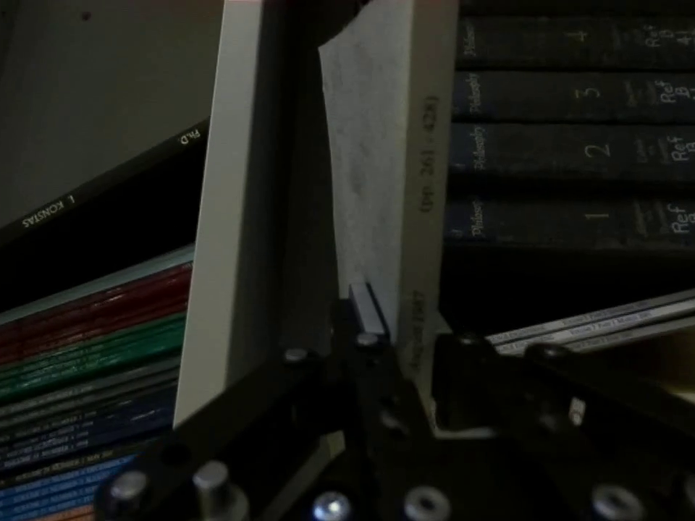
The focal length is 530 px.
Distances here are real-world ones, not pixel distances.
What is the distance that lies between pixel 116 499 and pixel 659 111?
1.357ft

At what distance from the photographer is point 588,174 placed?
0.36m

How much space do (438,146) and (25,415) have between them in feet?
1.24

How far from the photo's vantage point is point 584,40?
401 millimetres

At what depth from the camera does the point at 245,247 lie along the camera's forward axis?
0.946ft

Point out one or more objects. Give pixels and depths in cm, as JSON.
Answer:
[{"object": "pale thin book", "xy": [371, 167], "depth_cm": 14.9}]

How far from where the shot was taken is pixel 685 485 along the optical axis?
0.10m

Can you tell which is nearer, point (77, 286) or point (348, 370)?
point (348, 370)

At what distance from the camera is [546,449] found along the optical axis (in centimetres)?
9.0

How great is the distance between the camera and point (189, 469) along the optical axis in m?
0.09

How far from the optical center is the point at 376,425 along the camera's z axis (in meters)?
0.09

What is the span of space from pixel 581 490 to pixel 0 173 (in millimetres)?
699

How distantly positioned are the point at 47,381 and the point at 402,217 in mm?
341

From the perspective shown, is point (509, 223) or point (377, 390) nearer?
point (377, 390)

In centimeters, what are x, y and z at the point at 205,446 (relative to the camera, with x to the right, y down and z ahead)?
(-2.5, 3.3, 9.1)

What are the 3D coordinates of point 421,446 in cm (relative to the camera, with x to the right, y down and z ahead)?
(1.2, 3.1, 8.9)

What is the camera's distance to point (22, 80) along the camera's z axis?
65.3cm

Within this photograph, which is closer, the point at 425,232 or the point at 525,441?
the point at 525,441
